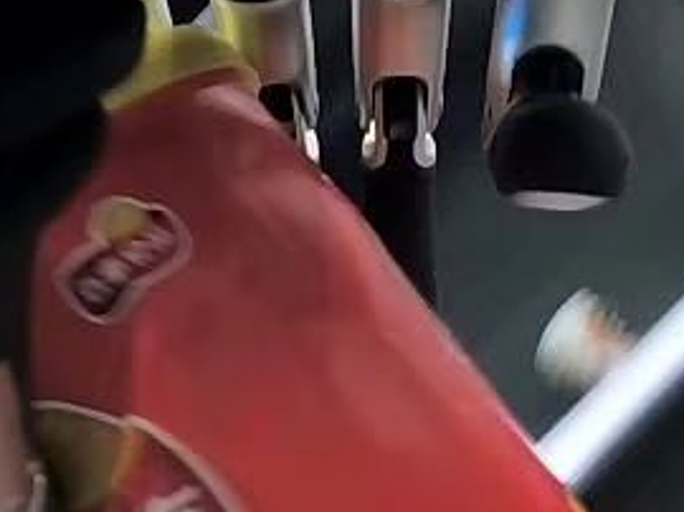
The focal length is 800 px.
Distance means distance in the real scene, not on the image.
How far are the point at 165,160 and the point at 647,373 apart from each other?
15.91 inches

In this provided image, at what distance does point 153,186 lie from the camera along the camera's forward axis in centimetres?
10.1

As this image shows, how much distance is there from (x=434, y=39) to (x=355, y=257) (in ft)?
0.181

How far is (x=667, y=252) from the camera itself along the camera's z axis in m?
0.728

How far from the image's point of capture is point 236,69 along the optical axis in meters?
0.113

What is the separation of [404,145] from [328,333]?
6.3 centimetres

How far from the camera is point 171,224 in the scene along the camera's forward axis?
10.0 cm

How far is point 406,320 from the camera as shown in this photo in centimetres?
10.2

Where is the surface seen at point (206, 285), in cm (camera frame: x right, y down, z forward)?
(-1.7, 0.4, 9.9)

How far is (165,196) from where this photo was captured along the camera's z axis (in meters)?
0.101

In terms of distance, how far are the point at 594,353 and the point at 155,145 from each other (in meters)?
0.545

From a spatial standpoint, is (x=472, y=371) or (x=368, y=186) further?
(x=368, y=186)

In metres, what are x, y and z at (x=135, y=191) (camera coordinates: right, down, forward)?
(-0.026, -0.008, 0.101)

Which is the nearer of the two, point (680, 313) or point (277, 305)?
point (277, 305)

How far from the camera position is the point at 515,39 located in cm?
13.1

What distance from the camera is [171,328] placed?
0.098m

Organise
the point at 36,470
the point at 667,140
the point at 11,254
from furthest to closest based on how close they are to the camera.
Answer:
the point at 667,140 → the point at 36,470 → the point at 11,254

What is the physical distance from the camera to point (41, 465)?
0.091 meters

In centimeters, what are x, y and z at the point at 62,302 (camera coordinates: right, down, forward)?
(-3.4, 0.6, 9.7)

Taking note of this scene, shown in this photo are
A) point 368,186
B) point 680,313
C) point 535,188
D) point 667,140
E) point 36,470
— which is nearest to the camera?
point 36,470

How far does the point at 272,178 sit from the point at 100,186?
0.022m

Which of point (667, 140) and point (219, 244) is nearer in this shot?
point (219, 244)

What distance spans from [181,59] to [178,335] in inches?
1.53
